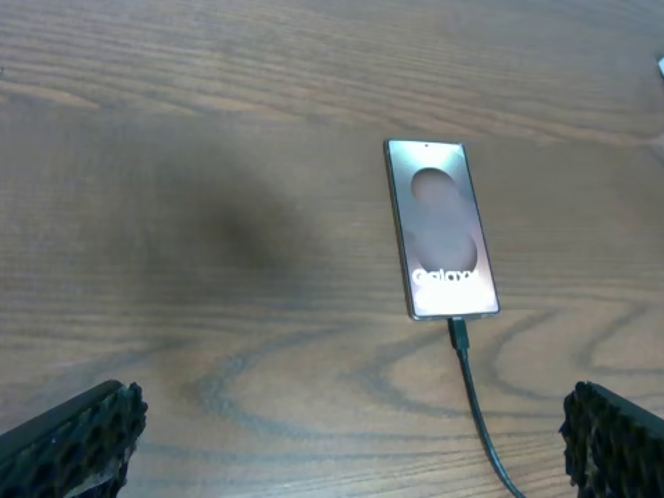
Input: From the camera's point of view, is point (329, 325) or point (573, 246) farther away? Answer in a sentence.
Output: Point (573, 246) is further.
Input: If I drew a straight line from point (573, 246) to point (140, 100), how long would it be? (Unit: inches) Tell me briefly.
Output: Roughly 15.7 inches in a straight line.
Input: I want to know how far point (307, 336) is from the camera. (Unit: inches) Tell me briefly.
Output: Looks like 12.6 inches.
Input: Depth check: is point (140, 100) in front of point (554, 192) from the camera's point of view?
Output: Yes.
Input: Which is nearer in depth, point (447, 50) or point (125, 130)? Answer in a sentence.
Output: That's point (125, 130).
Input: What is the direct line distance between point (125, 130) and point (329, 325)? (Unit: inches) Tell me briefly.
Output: Estimated: 8.3 inches.
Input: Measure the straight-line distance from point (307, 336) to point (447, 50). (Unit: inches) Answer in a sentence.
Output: I get 13.5 inches.
